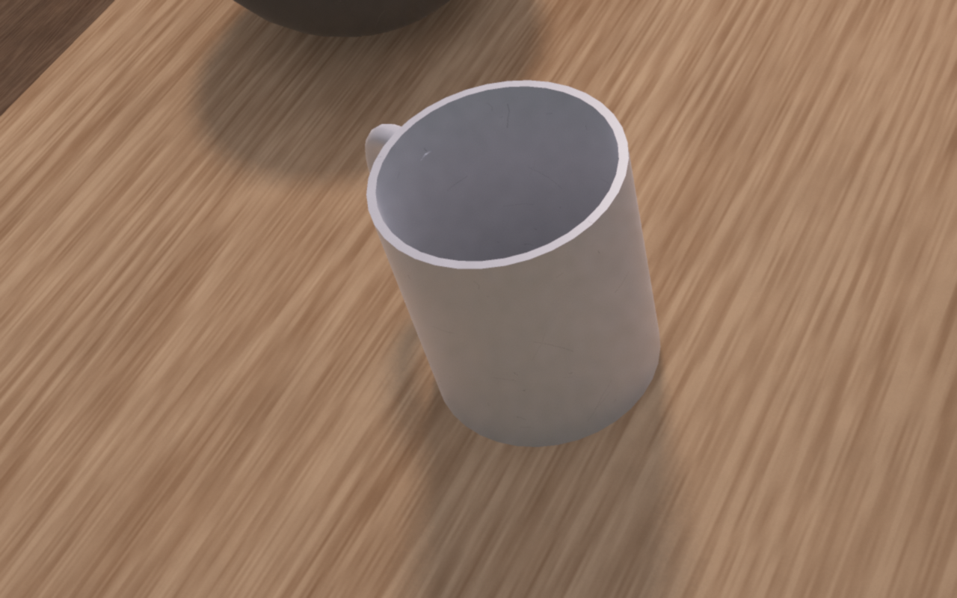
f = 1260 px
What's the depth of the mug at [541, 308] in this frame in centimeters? 38.7 centimeters
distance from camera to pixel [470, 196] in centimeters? 45.6 centimeters
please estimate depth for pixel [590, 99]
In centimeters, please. 41.0 centimeters
